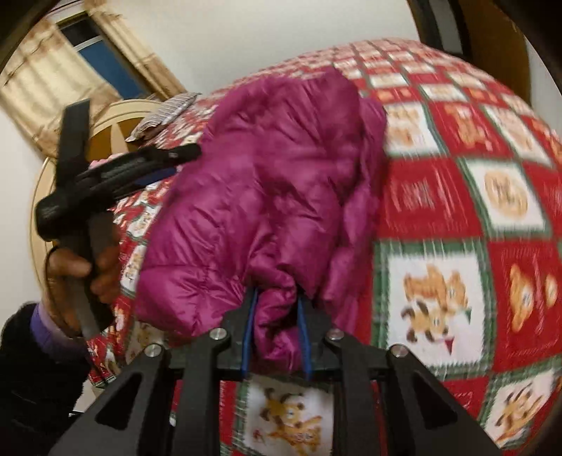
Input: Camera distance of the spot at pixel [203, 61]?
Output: approx. 1.580 meters
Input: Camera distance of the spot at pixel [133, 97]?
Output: approx. 1.307 meters
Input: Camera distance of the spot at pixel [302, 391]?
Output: approx. 0.108 meters
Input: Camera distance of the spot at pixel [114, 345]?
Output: approx. 0.210 meters
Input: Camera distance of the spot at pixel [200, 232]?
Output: approx. 0.131 meters
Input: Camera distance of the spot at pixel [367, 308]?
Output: approx. 0.124 meters
